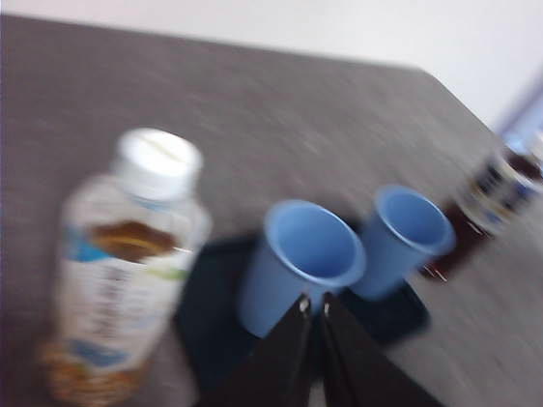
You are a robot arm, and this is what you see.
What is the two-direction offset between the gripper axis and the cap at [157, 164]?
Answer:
left 2.7 in, up 0.8 in
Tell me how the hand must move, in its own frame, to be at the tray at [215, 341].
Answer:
left 3.4 in, down 6.8 in, forward 8.0 in
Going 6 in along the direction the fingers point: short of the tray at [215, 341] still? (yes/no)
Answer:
yes
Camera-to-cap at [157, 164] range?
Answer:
approximately 7.5 in
